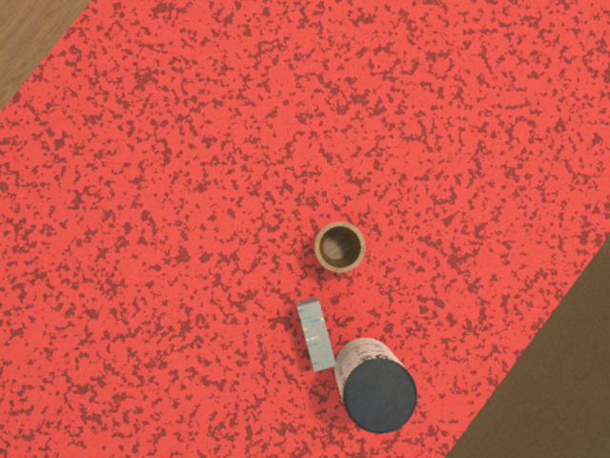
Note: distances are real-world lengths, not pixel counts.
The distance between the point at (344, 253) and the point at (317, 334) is 10.5 centimeters.
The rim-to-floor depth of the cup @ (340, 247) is 5.5 centimeters.
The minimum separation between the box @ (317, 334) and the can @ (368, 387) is 0.4 centimeters.
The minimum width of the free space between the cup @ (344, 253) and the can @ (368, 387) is 8.6 centimeters.
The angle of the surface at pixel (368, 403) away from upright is 90°.
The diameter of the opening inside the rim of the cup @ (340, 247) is 4.6 centimeters.
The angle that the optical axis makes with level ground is 88°.
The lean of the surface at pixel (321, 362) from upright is 90°.
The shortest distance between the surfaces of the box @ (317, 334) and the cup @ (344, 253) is 3.6 centimeters.
